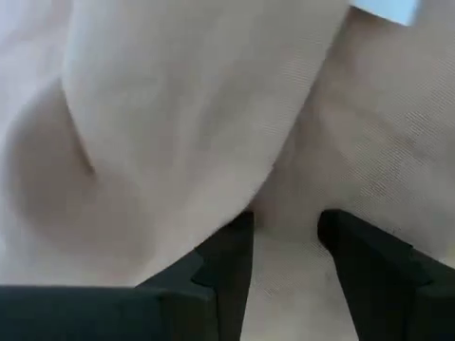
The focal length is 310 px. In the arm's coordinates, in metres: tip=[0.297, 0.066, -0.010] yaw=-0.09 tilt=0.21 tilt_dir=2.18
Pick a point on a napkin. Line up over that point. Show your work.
Napkin: pixel (283, 204)
Spot straight below the gripper: (294, 226)
Offset right in the picture: about -0.004 m
Offset up in the picture: about 0.009 m
Picture right, in the arm's axes = (cos(yaw), sin(yaw)) = (cos(-0.09), sin(-0.09)) = (0.996, -0.090)
Picture up, in the arm's axes = (-sin(yaw), cos(yaw)) = (0.090, 0.996)
Move = offset right * picture right + offset up * picture up = -0.004 * (0.996, -0.090) + 0.009 * (0.090, 0.996) = (-0.003, 0.009) m
New position = tip + move = (0.297, 0.066) + (-0.003, 0.009) = (0.294, 0.075) m
Length of the move = sqrt((-0.003)^2 + 0.009^2) = 0.009 m
Already lined up (within 0.02 m)? 0.009 < 0.02, so yes
